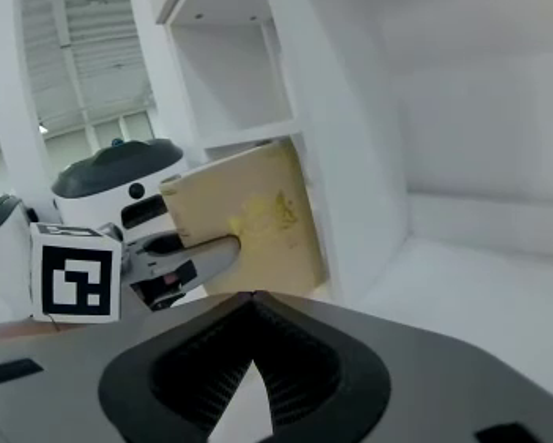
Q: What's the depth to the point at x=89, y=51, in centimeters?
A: About 181.8cm.
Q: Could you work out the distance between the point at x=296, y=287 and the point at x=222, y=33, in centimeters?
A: About 48.7cm.
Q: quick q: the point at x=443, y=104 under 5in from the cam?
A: Nope.
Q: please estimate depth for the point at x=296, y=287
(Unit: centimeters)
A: About 32.8cm.
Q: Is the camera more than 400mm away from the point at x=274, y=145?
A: Nope.
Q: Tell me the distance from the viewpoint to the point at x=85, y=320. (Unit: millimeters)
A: About 146mm.
